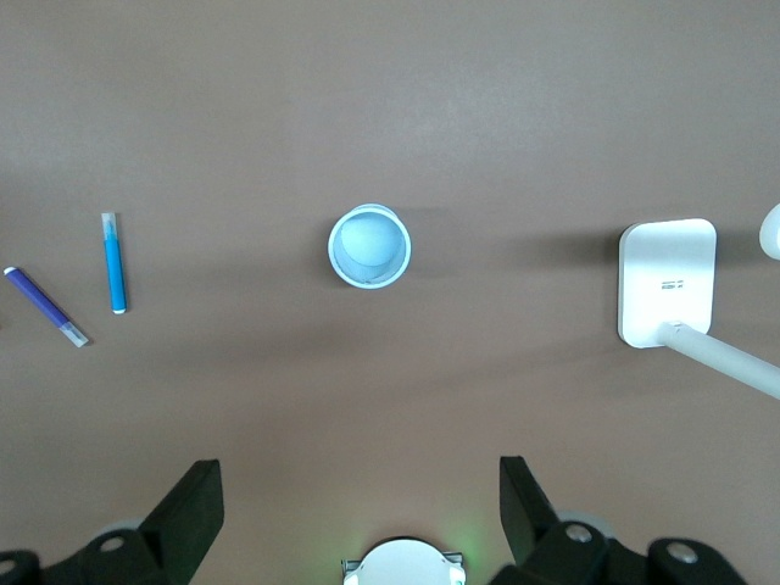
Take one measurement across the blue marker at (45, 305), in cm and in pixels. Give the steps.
Actual size ≈ 13.2 cm
Opposite edges: (8, 268), (84, 344)
Size in the image = √((84 - 8)² + (344 - 268)²) = 107 px
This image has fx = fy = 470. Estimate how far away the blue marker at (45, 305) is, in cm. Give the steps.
Distance from the camera = focal length × actual size / size in the image = 470 × 13.2 / 107 = 58.0 cm
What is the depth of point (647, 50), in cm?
55.7
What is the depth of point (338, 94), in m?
0.566
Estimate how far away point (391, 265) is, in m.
0.563
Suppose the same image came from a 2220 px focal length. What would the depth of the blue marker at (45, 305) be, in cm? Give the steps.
Distance from the camera = focal length × actual size / size in the image = 2220 × 13.2 / 107 = 273.9 cm
